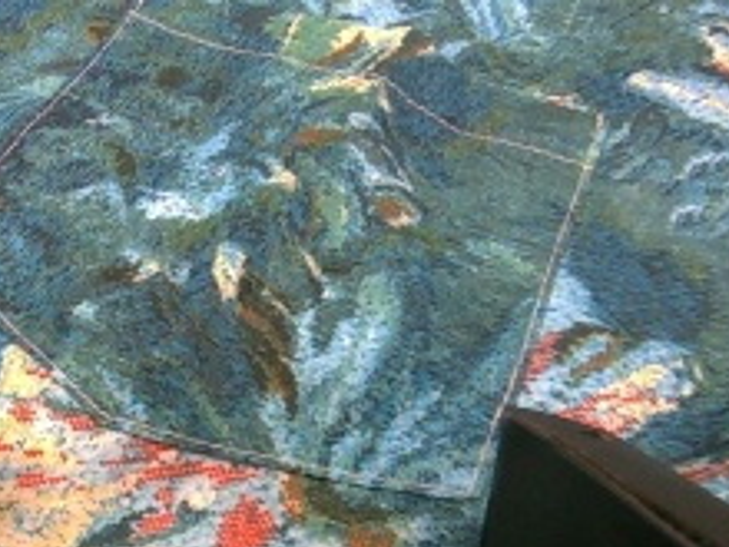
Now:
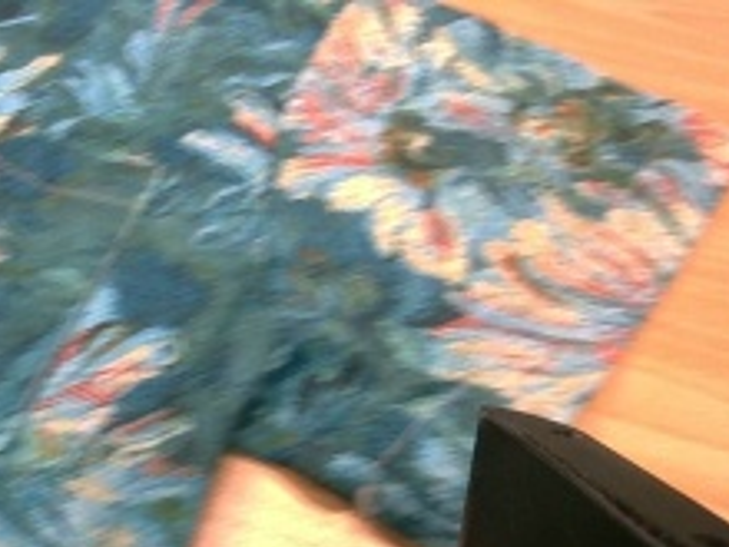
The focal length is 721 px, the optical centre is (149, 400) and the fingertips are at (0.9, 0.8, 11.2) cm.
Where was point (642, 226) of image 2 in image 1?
out of view
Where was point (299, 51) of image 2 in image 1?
out of view
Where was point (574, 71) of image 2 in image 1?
out of view
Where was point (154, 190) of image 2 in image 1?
[601, 146]
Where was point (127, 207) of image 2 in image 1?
[575, 165]
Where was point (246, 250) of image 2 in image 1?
out of view
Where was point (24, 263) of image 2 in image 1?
[440, 228]
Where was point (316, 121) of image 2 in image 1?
out of view
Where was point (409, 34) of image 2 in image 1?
out of view
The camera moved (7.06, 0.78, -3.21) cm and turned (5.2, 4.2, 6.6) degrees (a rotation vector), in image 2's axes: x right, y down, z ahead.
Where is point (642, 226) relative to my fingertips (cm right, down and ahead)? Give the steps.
Same point in image 1: out of view, so can't triangulate
Depth by eye ≈ 17.6 cm
Right of the camera ≈ 12.2 cm
Down from the camera ≈ -4.3 cm
Offset = (right, down, depth) − fingertips = (12.2, -4.3, 17.6) − (0.9, 0.8, 11.2) = (11.3, -5.1, 6.4) cm
Would the fingertips close on that exact spot? no
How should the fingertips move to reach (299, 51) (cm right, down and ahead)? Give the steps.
Same point in image 1: out of view, so can't triangulate
Depth by eye ≈ 20.3 cm
Right of the camera = (x − centre x) × depth / focal length = (299 − 149) × 20.3 / 721 = 4.2 cm
Down from the camera = (y − centre y) × depth / focal length = (51 − 400) × 20.3 / 721 = -9.8 cm
Offset = (right, down, depth) − fingertips = (4.2, -9.8, 20.3) − (0.9, 0.8, 11.2) = (3.3, -10.6, 9.1) cm
Would the fingertips close on that exact spot? no
